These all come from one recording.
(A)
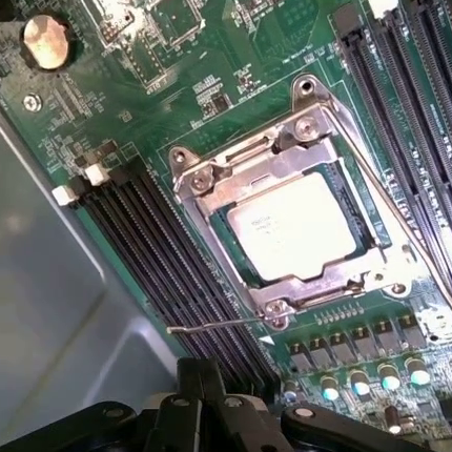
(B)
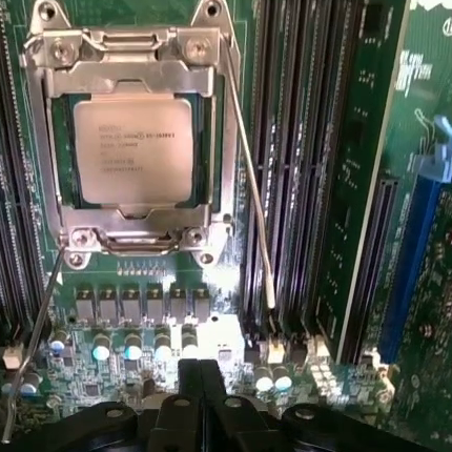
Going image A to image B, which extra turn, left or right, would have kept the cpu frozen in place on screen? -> Left.
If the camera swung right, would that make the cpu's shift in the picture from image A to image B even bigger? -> Yes.
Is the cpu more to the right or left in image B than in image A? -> Left.
